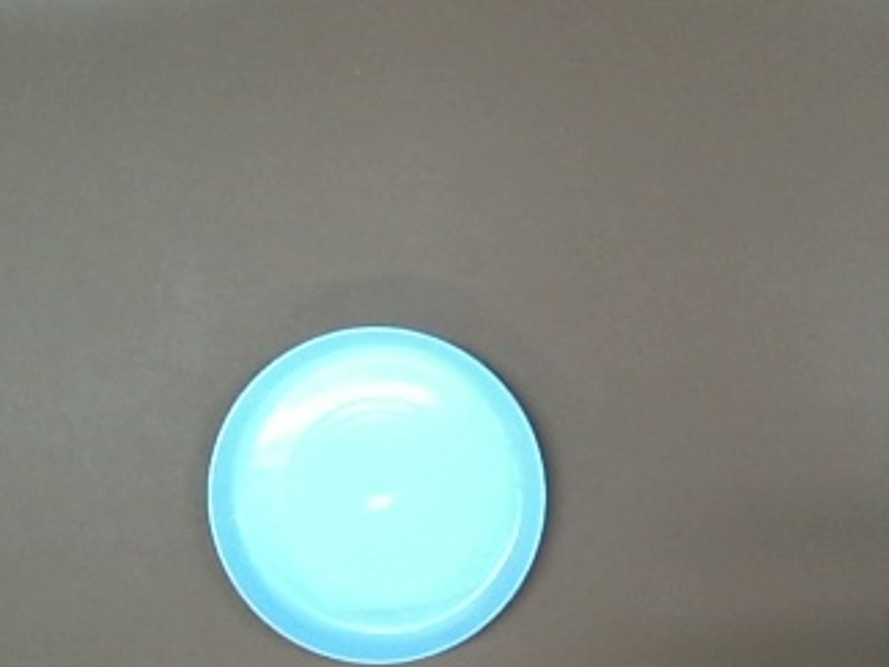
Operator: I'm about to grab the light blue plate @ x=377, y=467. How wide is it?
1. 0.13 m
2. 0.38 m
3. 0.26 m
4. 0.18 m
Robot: 4.
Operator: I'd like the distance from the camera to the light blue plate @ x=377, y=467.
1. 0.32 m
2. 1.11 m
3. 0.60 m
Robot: 3.
